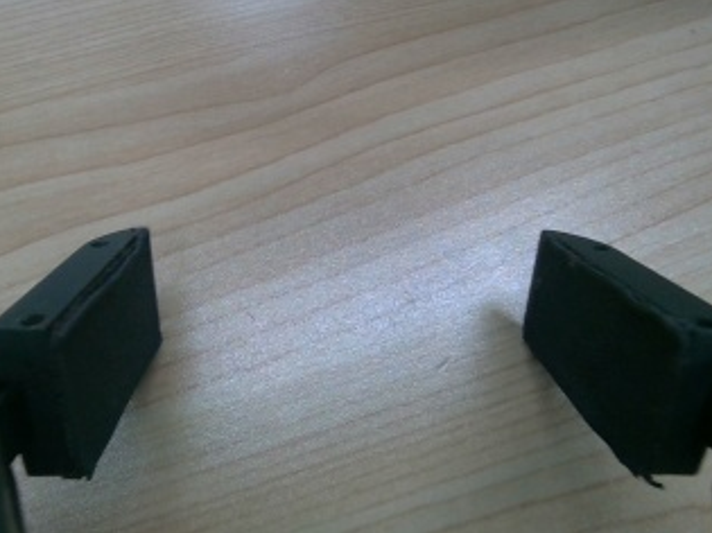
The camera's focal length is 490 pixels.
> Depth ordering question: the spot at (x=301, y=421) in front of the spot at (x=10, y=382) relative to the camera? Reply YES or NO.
NO
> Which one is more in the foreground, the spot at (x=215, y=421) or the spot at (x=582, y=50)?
spot at (x=215, y=421)
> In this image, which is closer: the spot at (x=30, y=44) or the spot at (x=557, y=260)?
spot at (x=557, y=260)
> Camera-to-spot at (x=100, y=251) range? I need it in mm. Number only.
77
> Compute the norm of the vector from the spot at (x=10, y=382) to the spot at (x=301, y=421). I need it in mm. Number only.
52
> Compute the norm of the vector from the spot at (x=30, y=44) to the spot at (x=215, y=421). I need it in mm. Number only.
120
